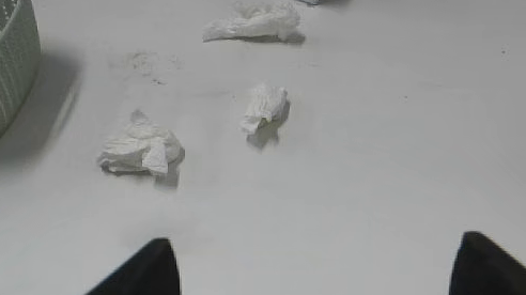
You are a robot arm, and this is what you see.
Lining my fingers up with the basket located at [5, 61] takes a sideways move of 22.8 cm left.
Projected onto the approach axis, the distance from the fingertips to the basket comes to 29.9 cm.
